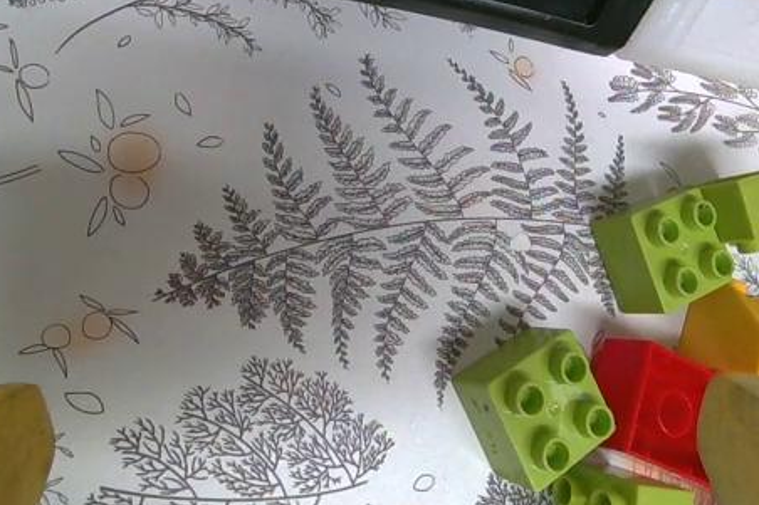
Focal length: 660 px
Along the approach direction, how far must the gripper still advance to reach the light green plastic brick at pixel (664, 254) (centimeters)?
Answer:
9.8 cm along the approach axis.
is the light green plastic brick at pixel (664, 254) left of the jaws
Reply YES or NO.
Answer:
NO
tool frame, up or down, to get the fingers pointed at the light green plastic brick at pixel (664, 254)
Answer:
Go down.
